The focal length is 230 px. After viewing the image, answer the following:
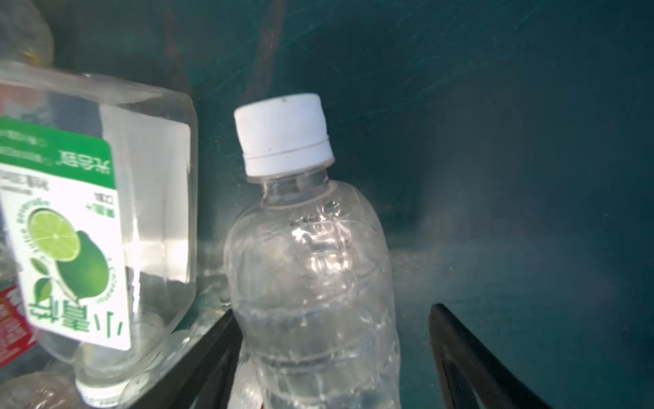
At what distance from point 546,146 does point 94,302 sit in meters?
0.211

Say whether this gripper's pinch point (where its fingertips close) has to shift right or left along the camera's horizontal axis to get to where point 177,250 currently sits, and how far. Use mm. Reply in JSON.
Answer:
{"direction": "left", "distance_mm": 75}

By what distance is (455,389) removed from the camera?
0.252 ft

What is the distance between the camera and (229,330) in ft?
0.279

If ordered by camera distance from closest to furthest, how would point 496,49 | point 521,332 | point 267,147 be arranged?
point 267,147
point 496,49
point 521,332

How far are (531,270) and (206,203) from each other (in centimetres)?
17.7

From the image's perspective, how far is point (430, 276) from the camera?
12.6 cm

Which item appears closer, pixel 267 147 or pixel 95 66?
pixel 267 147

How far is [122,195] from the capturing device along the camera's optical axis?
86 millimetres

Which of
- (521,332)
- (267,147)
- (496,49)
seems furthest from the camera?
(521,332)

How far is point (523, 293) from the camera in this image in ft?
0.403

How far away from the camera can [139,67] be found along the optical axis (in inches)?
4.43

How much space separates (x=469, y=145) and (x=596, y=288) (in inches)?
3.92

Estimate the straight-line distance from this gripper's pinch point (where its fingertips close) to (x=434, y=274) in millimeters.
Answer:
68

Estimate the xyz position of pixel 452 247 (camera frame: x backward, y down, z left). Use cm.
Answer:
(-12.0, 2.9, -6.6)

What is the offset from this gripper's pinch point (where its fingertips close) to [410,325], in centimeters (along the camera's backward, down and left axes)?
(-4.2, 2.5, -5.0)

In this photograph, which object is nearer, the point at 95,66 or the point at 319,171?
the point at 319,171

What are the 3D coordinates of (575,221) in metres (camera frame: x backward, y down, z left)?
(-0.110, 0.015, -0.120)

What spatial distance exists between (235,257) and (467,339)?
7.7 cm

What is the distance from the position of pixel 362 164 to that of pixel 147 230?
99 mm

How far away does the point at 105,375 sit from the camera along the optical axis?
118 millimetres

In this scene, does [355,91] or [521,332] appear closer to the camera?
[355,91]

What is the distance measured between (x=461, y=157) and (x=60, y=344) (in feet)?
0.675

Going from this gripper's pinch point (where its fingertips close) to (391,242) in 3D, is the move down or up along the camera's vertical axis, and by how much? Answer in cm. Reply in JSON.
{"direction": "up", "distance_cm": 2.4}

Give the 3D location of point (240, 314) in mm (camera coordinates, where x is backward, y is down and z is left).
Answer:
(-76, 39, 29)

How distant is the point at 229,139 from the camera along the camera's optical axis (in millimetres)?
117

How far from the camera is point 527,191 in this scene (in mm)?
109
